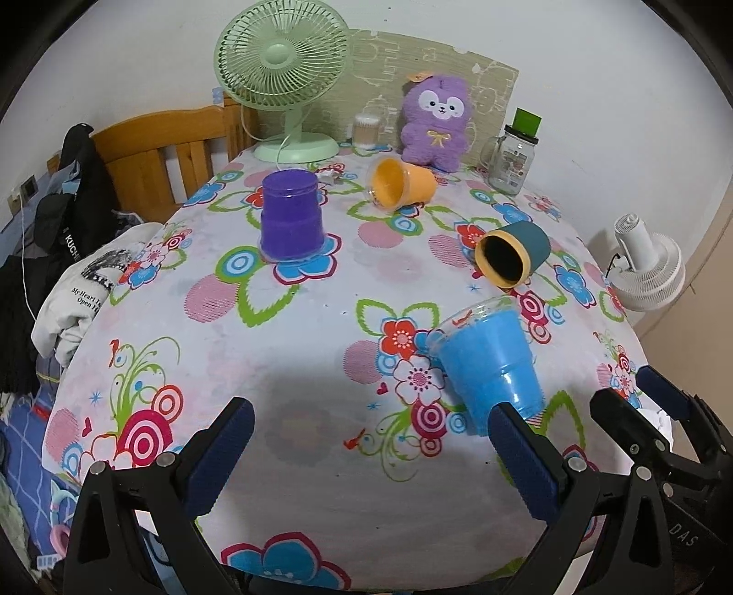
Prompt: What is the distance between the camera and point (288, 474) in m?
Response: Somewhere near 0.157 meters.

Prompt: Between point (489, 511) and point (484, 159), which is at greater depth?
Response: Farther: point (484, 159)

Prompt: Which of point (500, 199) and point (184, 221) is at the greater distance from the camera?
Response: That's point (500, 199).

